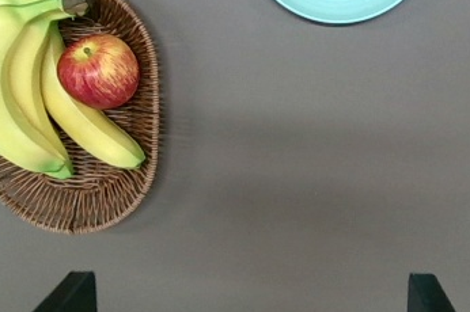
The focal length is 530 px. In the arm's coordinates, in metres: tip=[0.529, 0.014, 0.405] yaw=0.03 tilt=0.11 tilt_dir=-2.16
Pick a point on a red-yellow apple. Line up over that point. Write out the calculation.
Red-yellow apple: at (97, 69)
Where the gripper would land: (301, 76)
Error right in the image ≈ -0.195 m
Error up in the image ≈ 0.020 m
Image right, in the arm's axes = (cos(yaw), sin(yaw)) = (cos(0.03), sin(0.03)) = (1.000, 0.030)
Image up, in the arm's axes = (-sin(yaw), cos(yaw)) = (-0.030, 1.000)
Move = error right · image right + error up · image up = -0.195 · (1.000, 0.030) + 0.020 · (-0.030, 1.000) = (-0.196, 0.014) m
New position = tip + move = (0.529, 0.014) + (-0.196, 0.014) = (0.333, 0.028) m
Distance to move = √((-0.196)² + 0.014²) = 0.196 m
Lined up already (within 0.02 m)? 0.196 ≥ 0.02, so no
